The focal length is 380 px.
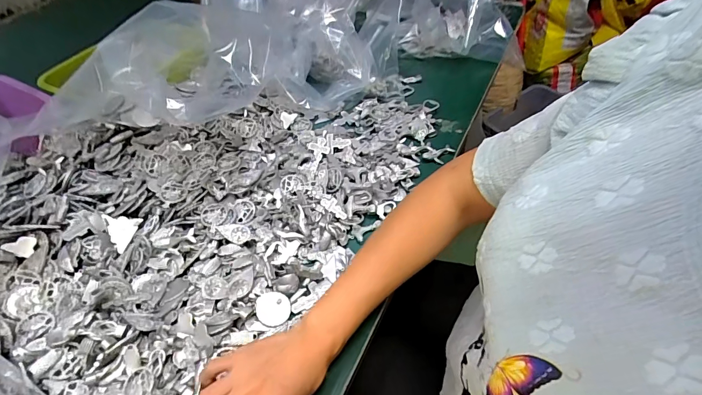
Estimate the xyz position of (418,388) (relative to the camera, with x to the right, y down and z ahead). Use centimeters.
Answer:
(9.1, 25.7, 51.0)

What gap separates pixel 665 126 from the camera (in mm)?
215

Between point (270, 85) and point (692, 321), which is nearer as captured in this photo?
point (692, 321)

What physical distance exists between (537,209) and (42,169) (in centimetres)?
60.9

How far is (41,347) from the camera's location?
1.221ft

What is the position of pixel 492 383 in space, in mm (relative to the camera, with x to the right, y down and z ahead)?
(88, 116, 236)

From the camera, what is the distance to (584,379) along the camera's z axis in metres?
0.192

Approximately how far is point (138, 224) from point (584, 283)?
0.491 meters

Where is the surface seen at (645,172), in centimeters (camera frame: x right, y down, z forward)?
(16.2, -1.4, 20.8)

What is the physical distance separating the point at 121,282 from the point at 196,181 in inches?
6.18

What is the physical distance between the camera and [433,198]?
1.265 ft

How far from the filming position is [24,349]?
14.45 inches

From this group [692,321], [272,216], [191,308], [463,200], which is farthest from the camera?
[272,216]

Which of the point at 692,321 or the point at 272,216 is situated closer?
the point at 692,321

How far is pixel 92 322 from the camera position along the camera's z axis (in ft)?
1.299

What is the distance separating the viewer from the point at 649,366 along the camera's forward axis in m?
0.175

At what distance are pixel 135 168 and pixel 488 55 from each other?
2.191 ft

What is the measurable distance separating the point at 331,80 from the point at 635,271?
24.48 inches

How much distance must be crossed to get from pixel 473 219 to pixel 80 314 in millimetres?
425

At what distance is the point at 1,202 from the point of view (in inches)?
18.91

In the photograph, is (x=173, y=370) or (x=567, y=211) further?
(x=173, y=370)

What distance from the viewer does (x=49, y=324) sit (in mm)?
393

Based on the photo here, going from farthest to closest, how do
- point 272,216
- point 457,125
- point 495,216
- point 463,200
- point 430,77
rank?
point 430,77 > point 457,125 > point 272,216 > point 463,200 > point 495,216
